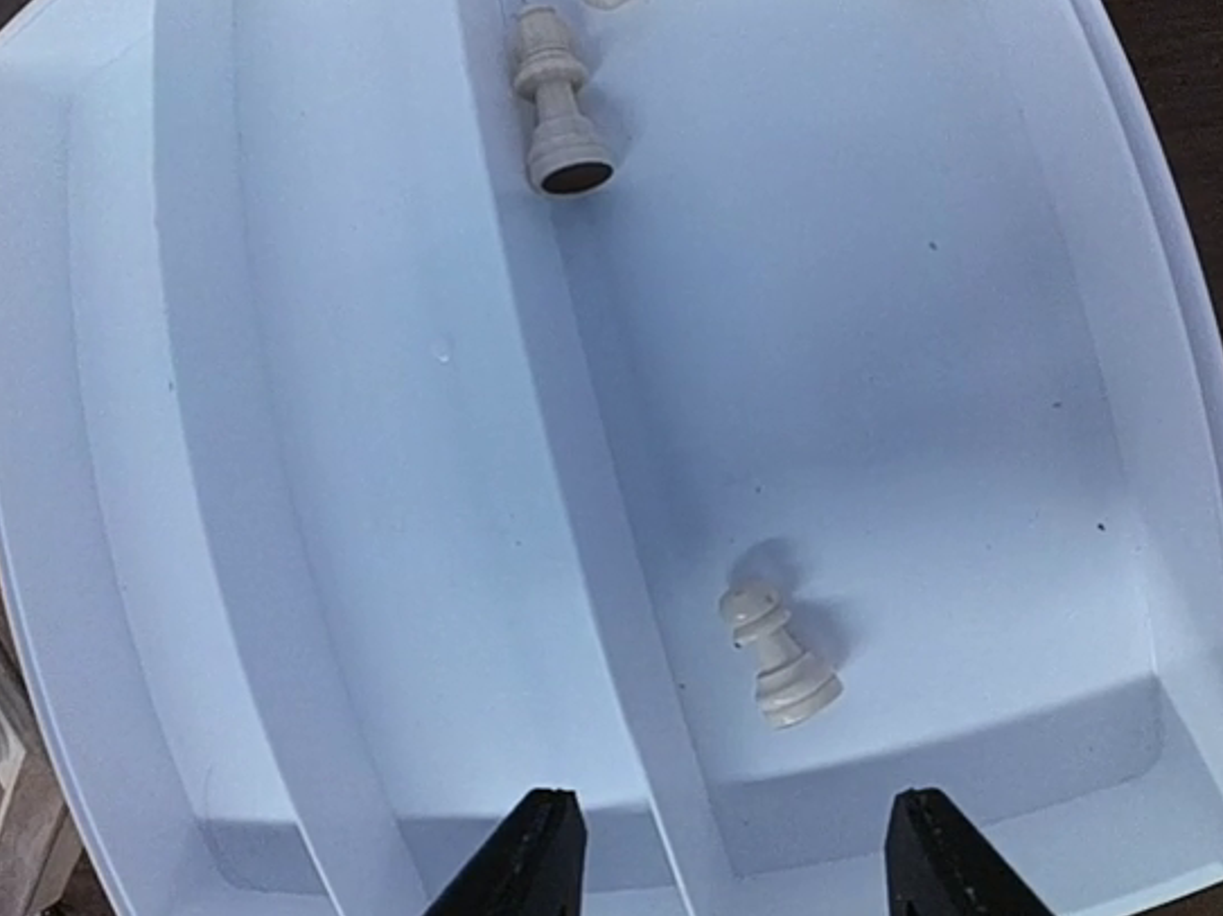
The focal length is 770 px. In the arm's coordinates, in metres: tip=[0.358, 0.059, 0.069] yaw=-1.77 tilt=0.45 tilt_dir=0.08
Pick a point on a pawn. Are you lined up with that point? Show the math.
Pawn: at (797, 687)
Going straight down, the gripper lands at: (764, 718)
Offset right in the picture ≈ 0.006 m
Offset up in the picture ≈ 0.005 m
Picture right, in the arm's axes = (cos(yaw), sin(yaw)) = (cos(-1.77), sin(-1.77)) = (-0.198, -0.980)
Picture up, in the arm's axes = (-sin(yaw), cos(yaw)) = (0.980, -0.198)
Move = offset right * picture right + offset up * picture up = 0.006 * (-0.198, -0.980) + 0.005 * (0.980, -0.198) = (0.004, -0.007) m
New position = tip + move = (0.358, 0.059) + (0.004, -0.007) = (0.362, 0.052) m
Distance to move = sqrt(0.004^2 + (-0.007)^2) = 0.008 m
Lined up (within 0.02 m)? 0.008 < 0.02, so yes
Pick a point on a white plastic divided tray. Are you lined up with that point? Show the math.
White plastic divided tray: at (398, 452)
Going straight down, the gripper lands at: (764, 718)
Offset right in the picture ≈ -0.079 m
Offset up in the picture ≈ 0.050 m
Picture right, in the arm's axes = (cos(yaw), sin(yaw)) = (cos(-1.77), sin(-1.77)) = (-0.198, -0.980)
Picture up, in the arm's axes = (-sin(yaw), cos(yaw)) = (0.980, -0.198)
Move = offset right * picture right + offset up * picture up = -0.079 * (-0.198, -0.980) + 0.050 * (0.980, -0.198) = (0.065, 0.068) m
New position = tip + move = (0.358, 0.059) + (0.065, 0.068) = (0.423, 0.127) m
Distance to move = sqrt(0.065^2 + 0.068^2) = 0.094 m
Lined up (within 0.02 m)? 0.094 >= 0.02, so no
